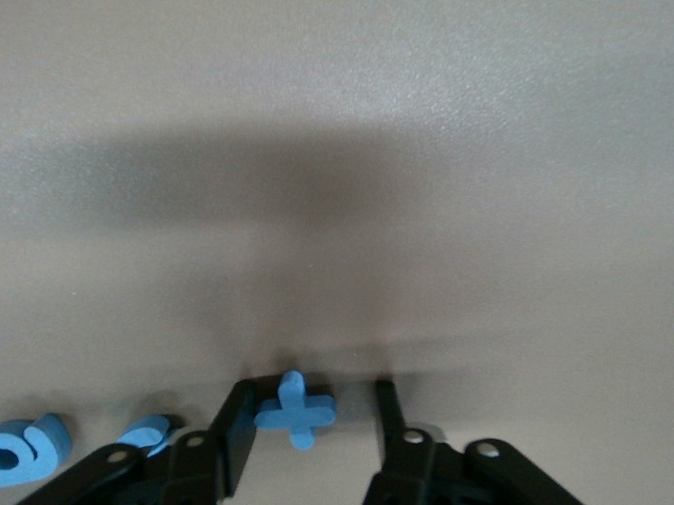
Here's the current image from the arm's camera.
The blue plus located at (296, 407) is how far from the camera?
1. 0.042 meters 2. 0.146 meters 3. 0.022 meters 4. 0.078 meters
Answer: 2. 0.146 meters
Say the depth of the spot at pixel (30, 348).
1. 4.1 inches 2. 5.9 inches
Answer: 2. 5.9 inches
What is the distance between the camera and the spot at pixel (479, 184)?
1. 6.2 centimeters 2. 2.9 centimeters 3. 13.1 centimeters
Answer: 3. 13.1 centimeters
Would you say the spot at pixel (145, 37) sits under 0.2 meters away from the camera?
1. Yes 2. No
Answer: 1. Yes
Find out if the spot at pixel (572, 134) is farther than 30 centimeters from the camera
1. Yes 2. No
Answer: 2. No
